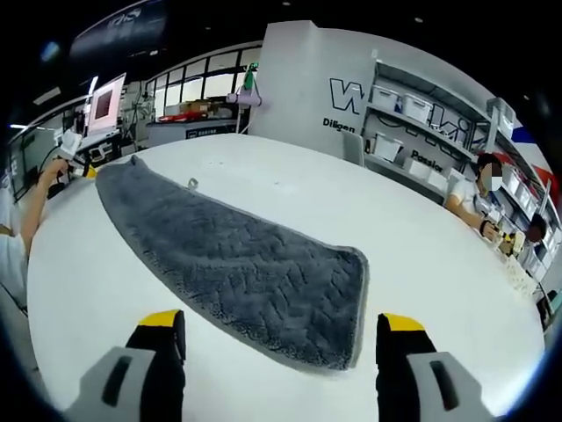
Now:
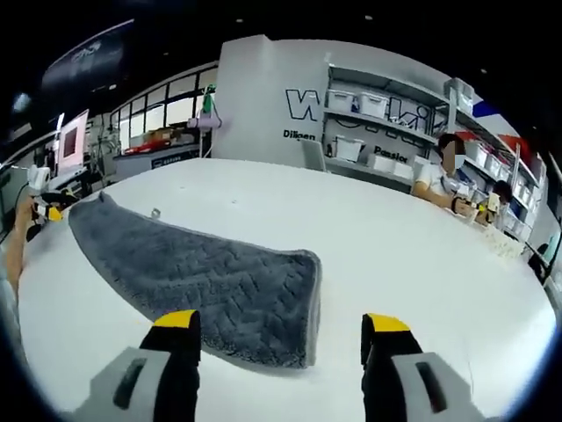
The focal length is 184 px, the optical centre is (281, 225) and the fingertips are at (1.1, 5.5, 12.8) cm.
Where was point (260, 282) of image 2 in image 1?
[308, 275]
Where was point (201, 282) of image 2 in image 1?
[246, 266]
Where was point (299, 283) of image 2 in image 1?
[346, 282]
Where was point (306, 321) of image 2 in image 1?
[355, 323]
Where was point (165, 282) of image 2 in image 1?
[205, 261]
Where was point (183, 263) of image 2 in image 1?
[225, 242]
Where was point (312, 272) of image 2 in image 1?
[359, 272]
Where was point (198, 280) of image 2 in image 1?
[242, 263]
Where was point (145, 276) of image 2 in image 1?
[181, 251]
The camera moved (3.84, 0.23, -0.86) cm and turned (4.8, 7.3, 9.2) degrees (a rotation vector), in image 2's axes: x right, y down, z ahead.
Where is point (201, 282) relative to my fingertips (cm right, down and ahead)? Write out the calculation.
Same point in image 1: (246, 266)
Lens distortion: too large to triangulate
Estimated depth ≈ 19.0 cm
Right of the camera ≈ -9.2 cm
Down from the camera ≈ 6.6 cm
From the fingertips = (right, down, depth) - fingertips = (-9.2, 6.6, 19.0) - (1.1, 5.5, 12.8) = (-10.3, 1.1, 6.2) cm
Between the fingers? no
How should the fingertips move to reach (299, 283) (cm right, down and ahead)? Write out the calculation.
Same point in image 1: (346, 282)
Lens distortion: too large to triangulate
Estimated depth ≈ 19.4 cm
Right of the camera ≈ 2.0 cm
Down from the camera ≈ 6.4 cm
From the fingertips = (right, down, depth) - fingertips = (2.0, 6.4, 19.4) - (1.1, 5.5, 12.8) = (0.9, 0.9, 6.6) cm
Between the fingers? no
